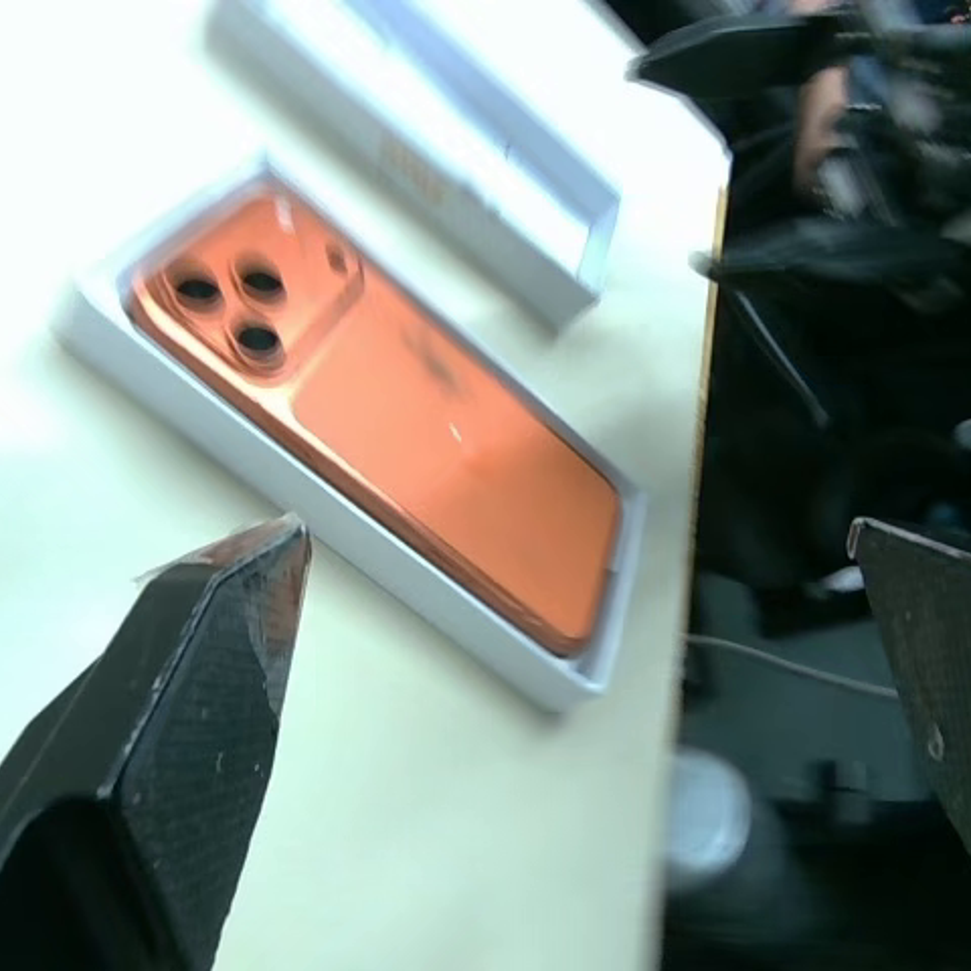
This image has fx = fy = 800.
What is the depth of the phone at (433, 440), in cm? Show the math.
Actual size: about 15.5 cm
Endpoints: (191, 239), (605, 582)
Size in the image = sqrt((605 - 191)^2 + (582 - 239)^2) = 538 px
Distance = focal length * actual size / size in the image = 800 * 15.5 / 538 = 23.0 cm
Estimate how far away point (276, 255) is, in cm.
23.2
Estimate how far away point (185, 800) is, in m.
0.064
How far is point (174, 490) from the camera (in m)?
0.188
